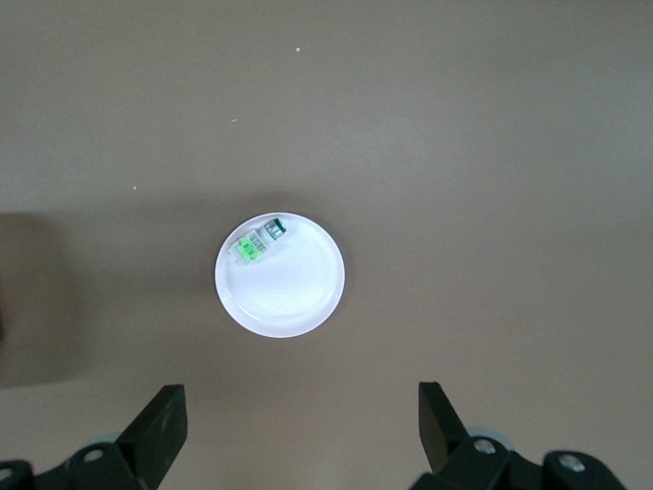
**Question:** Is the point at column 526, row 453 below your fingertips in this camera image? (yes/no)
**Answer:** yes

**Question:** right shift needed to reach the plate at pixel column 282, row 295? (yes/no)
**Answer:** no

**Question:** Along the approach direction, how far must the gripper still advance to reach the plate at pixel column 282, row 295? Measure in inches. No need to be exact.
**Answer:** 16 inches

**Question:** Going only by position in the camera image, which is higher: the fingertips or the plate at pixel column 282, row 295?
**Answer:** the plate at pixel column 282, row 295

